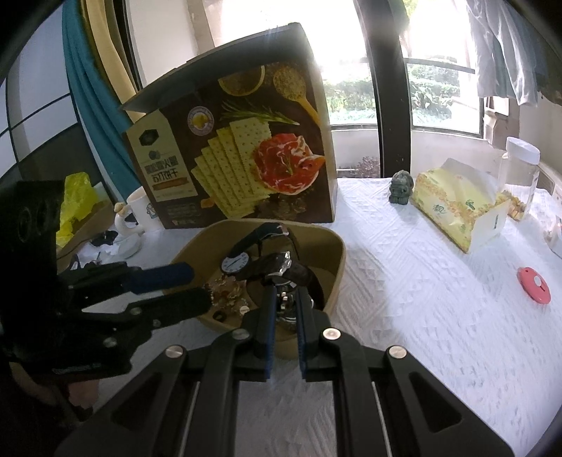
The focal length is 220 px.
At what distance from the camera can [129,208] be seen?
35.5 centimetres

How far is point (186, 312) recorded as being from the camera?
0.116m

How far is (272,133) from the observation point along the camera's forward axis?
0.225 meters

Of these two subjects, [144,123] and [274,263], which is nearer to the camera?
[274,263]

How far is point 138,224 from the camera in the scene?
39.3 cm

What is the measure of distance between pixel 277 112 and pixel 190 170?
0.154m

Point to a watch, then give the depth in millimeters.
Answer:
(286,302), 119 millimeters

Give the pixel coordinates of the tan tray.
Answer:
[337,266]

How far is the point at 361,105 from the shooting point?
5.246ft

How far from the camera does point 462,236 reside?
0.585ft

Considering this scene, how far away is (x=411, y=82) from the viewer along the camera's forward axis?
1.252m

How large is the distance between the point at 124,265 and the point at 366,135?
1871 mm

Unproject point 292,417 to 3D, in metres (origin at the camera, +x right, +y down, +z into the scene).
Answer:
(0.006, 0.133, 0.115)

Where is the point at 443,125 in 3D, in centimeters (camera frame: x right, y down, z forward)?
(143.5, -99.2, 135.3)

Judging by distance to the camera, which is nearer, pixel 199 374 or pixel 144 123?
pixel 199 374

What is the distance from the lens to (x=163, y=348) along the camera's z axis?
18.1 centimetres

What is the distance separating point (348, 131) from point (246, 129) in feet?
5.539

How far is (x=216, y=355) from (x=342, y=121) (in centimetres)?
205.6

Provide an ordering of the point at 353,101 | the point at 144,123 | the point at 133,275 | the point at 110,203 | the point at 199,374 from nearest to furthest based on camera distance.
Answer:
1. the point at 199,374
2. the point at 133,275
3. the point at 144,123
4. the point at 110,203
5. the point at 353,101
